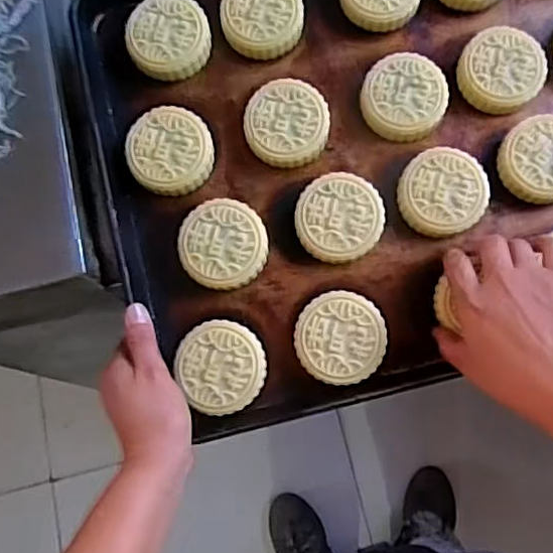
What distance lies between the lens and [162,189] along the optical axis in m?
0.516

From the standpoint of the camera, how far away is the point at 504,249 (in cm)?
44.8

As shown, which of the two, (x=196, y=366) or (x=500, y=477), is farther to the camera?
(x=500, y=477)

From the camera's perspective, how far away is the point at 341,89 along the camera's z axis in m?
0.549

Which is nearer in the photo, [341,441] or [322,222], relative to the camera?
[322,222]

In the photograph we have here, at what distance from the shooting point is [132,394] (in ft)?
1.479

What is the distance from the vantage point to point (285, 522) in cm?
123.0

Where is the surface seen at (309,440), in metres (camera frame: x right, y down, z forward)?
(0.069, 0.338, 1.303)

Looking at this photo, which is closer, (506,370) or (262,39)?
(506,370)

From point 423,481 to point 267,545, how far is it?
332 mm

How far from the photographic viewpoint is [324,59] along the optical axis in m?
0.555

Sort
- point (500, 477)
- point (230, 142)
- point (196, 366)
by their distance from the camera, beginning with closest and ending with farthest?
point (196, 366)
point (230, 142)
point (500, 477)

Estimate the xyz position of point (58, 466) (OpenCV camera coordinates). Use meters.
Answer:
(-0.465, 0.407, 1.372)

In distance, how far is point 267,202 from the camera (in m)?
0.531

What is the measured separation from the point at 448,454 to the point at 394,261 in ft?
2.787

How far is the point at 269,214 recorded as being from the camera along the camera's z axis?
1.737 feet

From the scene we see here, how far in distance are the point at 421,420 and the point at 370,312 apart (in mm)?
854

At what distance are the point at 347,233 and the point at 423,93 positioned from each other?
5.37 inches

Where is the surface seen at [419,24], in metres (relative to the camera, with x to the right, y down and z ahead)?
(0.128, -0.226, 0.550)

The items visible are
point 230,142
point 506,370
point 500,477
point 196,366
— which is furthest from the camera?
point 500,477

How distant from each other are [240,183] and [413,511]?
0.938m

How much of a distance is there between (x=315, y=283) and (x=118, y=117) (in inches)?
8.81

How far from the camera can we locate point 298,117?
517 millimetres
